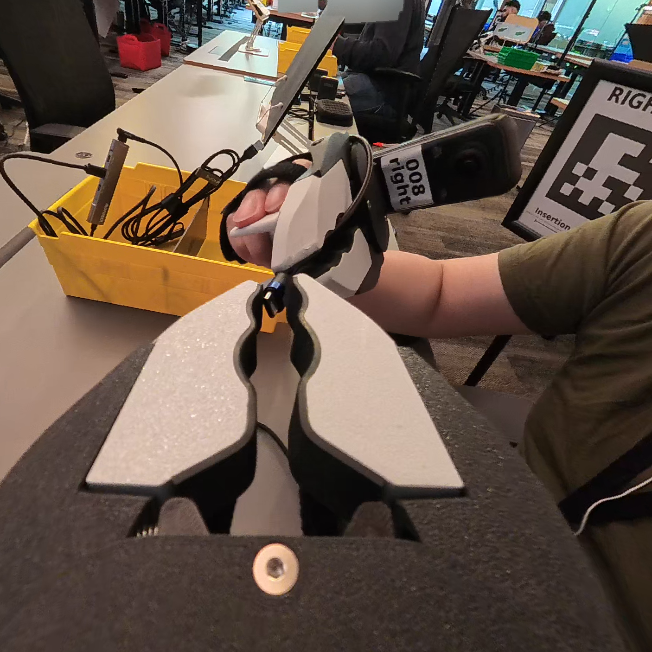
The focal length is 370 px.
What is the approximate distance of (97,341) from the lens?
393mm

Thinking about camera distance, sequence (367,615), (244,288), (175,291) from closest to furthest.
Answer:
(367,615) → (244,288) → (175,291)

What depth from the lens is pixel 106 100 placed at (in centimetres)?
128.5

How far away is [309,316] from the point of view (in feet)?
0.347

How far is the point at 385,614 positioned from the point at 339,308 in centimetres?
7.4

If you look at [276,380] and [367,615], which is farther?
[276,380]

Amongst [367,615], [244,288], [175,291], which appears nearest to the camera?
[367,615]

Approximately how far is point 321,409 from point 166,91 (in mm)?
1525

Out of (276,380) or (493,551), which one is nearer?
(493,551)

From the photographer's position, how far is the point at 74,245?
14.33 inches

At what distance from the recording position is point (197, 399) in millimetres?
77

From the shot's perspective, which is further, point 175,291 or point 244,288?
point 175,291

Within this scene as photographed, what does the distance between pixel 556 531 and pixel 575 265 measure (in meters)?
0.408

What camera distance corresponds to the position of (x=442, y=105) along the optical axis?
4.595m

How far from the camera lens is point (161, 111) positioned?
1.064 metres

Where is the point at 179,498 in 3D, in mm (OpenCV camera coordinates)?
(-24, 28, 60)

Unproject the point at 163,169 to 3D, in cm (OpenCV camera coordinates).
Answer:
(-24.0, -23.1, 51.1)

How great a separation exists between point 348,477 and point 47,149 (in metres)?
1.346

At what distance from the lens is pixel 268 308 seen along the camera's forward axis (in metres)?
0.141

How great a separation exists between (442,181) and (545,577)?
0.752ft

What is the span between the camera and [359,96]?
1957 millimetres

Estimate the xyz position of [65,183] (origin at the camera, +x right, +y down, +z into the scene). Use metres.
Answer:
(-0.475, -0.260, 0.609)

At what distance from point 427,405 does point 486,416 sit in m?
0.578
